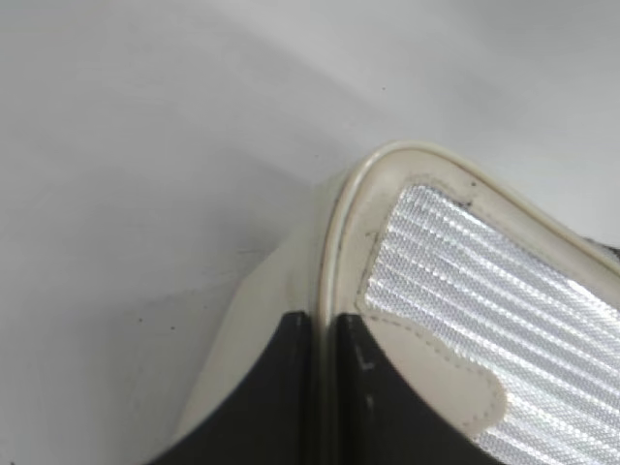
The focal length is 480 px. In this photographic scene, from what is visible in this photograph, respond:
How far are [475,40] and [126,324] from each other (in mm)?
310

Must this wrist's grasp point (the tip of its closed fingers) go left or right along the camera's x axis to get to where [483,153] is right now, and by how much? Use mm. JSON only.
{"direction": "right", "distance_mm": 115}

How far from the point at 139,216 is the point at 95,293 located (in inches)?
1.67

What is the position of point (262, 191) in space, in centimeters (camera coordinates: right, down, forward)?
(-2.7, -1.4, 26.7)

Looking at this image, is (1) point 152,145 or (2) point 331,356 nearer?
(2) point 331,356

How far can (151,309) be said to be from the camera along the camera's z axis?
0.229 meters

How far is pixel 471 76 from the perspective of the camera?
346 millimetres

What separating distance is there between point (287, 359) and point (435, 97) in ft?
0.906

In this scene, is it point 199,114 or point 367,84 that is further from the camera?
point 367,84

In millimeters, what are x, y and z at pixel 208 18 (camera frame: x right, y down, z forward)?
(-62, -121, 293)

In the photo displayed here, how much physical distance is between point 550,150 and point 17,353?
13.67 inches

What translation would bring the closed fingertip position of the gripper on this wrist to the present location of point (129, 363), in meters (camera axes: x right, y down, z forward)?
(-0.085, 0.032, 0.099)

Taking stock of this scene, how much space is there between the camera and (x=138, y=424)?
21.2 centimetres

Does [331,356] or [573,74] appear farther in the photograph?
[573,74]

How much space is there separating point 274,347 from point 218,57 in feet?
0.753

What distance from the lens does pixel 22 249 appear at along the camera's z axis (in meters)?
0.220

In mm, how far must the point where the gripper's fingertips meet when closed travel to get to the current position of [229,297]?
130

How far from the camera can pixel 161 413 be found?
0.216 m

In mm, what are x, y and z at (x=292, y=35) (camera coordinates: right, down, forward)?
(-12, -117, 309)

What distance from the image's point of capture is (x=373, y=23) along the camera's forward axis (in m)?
0.334

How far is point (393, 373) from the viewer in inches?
3.47

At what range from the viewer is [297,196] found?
0.894ft

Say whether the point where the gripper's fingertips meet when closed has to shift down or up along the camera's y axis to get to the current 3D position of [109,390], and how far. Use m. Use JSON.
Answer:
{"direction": "down", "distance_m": 0.042}

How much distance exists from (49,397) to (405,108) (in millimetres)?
256

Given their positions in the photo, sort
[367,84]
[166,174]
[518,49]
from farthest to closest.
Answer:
[518,49]
[367,84]
[166,174]

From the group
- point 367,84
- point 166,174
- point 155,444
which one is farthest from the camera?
point 367,84

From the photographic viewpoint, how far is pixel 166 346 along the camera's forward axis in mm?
226
